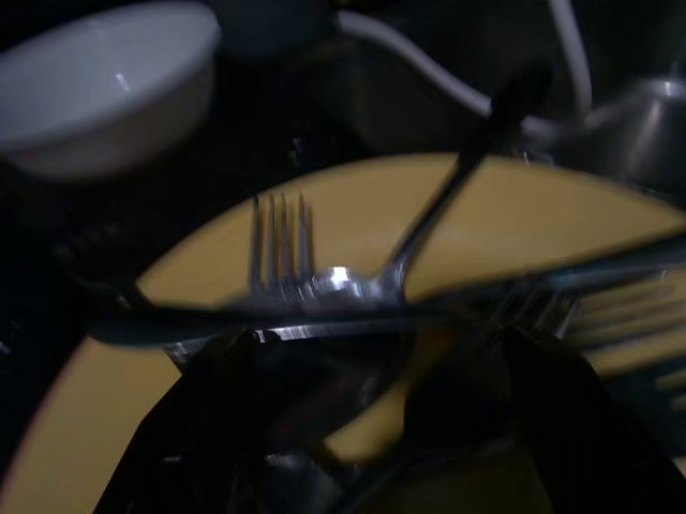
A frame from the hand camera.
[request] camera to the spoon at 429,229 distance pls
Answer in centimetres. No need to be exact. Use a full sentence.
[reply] Measured from the camera, the spoon at 429,229 is 16 cm away.
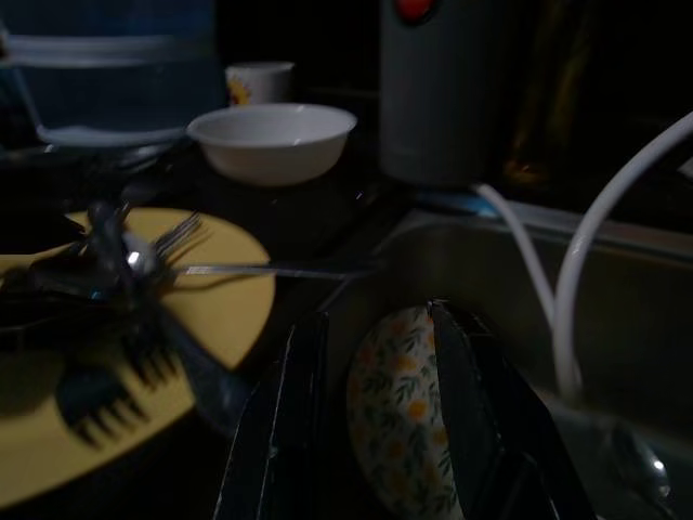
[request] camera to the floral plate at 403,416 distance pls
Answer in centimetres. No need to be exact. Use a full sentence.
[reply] Measured from the camera, the floral plate at 403,416 is 36 cm away.
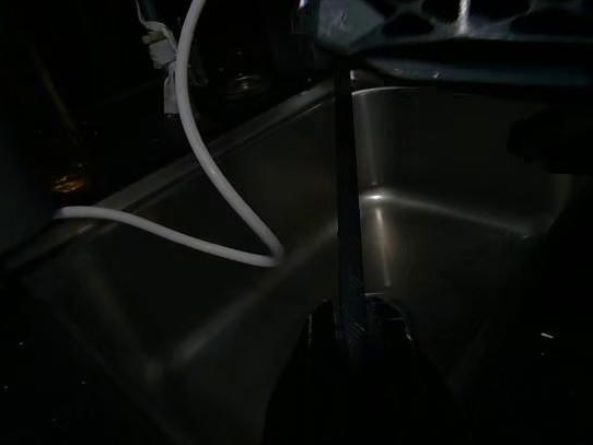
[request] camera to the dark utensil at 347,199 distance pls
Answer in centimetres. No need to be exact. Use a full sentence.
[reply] Measured from the camera, the dark utensil at 347,199 is 10 cm away.
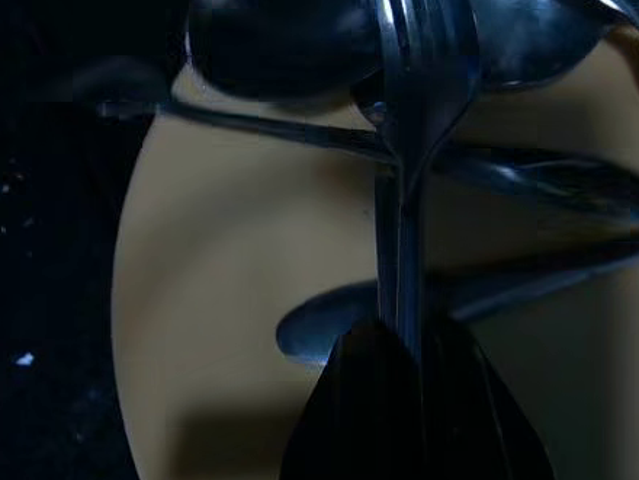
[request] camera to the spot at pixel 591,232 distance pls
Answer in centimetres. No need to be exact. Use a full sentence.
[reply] Measured from the camera, the spot at pixel 591,232 is 11 cm away.
